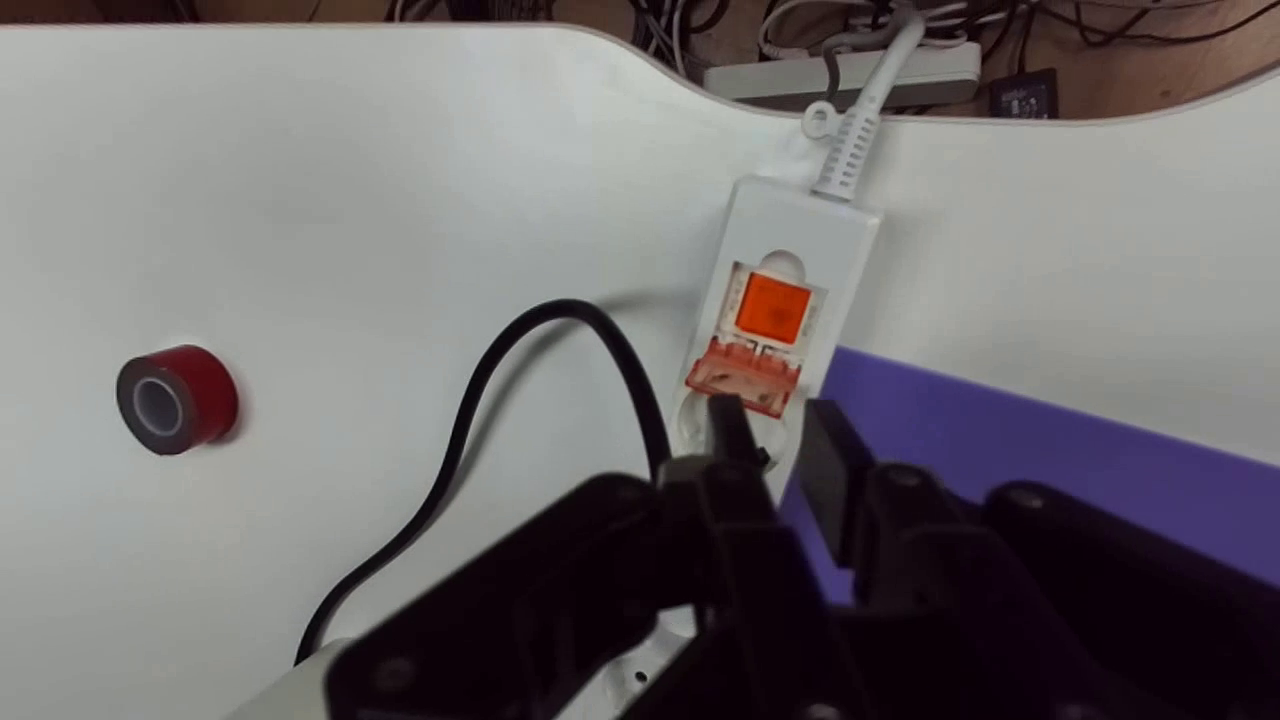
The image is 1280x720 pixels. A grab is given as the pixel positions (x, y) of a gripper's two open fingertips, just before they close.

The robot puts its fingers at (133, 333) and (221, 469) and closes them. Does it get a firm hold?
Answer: Yes

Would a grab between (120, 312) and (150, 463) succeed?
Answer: No

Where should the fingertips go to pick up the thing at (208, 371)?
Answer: [[157, 329], [221, 457]]

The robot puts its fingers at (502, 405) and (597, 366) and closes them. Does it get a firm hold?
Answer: No

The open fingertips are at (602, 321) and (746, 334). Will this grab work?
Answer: No

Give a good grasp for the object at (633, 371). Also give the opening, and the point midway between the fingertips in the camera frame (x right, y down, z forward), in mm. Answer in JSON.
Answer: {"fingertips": [[600, 397], [714, 367]], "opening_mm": 47, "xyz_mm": [4, 8, 278]}

